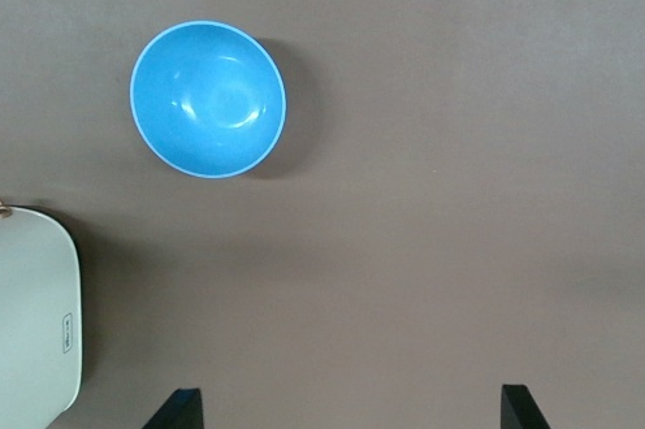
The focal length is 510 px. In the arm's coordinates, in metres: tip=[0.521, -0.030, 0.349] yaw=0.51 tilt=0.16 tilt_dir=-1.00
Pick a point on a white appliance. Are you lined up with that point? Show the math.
White appliance: at (22, 261)
Going straight down, the gripper lands at: (372, 181)
Gap right in the image ~ -0.308 m
Gap up in the image ~ -0.050 m
Image right, in the arm's axes = (cos(yaw), sin(yaw)) = (cos(0.51), sin(0.51)) = (0.873, 0.488)
Image up, in the arm's axes = (-sin(yaw), cos(yaw)) = (-0.488, 0.873)
Move = gap right * image right + gap up * image up = -0.308 * (0.873, 0.488) + (-0.050) * (-0.488, 0.873) = (-0.244, -0.194) m
New position = tip + move = (0.521, -0.030) + (-0.244, -0.194) = (0.277, -0.224) m
Length of the move = sqrt((-0.244)**2 + (-0.194)**2) = 0.312 m
Lined up (within 0.02 m)? 0.312 >= 0.02, so no
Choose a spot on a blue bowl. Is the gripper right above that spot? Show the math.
Blue bowl: at (207, 86)
Going straight down, the gripper lands at: (372, 181)
Gap right in the image ~ -0.154 m
Gap up in the image ~ 0.097 m
Image right, in the arm's axes = (cos(yaw), sin(yaw)) = (cos(0.51), sin(0.51)) = (0.873, 0.488)
Image up, in the arm's axes = (-sin(yaw), cos(yaw)) = (-0.488, 0.873)
Move = gap right * image right + gap up * image up = -0.154 * (0.873, 0.488) + 0.097 * (-0.488, 0.873) = (-0.182, 0.010) m
New position = tip + move = (0.521, -0.030) + (-0.182, 0.010) = (0.339, -0.020) m
Length of the move = sqrt((-0.182)**2 + 0.010**2) = 0.182 m
Lined up (within 0.02 m)? 0.182 >= 0.02, so no
